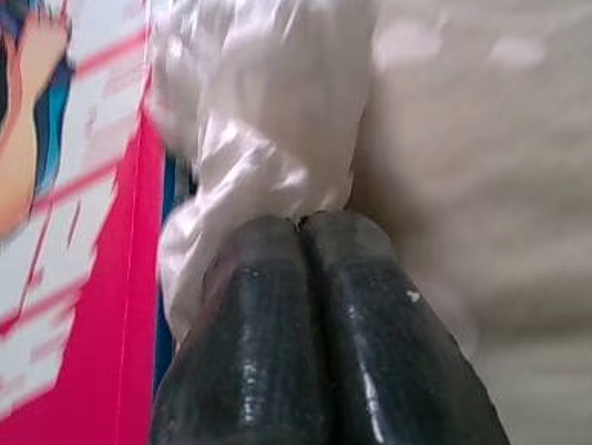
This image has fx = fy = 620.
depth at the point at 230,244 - 10cm
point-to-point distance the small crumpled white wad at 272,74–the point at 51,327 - 6cm
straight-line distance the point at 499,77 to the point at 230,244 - 7cm
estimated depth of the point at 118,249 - 12cm
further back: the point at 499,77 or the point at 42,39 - the point at 42,39
